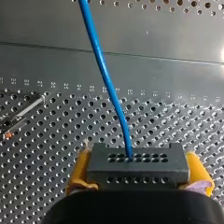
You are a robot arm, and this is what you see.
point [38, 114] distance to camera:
46.1 cm
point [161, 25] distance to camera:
41.1 cm
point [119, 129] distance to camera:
45.9 cm
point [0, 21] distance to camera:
42.6 cm
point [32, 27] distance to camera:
42.5 cm
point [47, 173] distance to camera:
49.4 cm
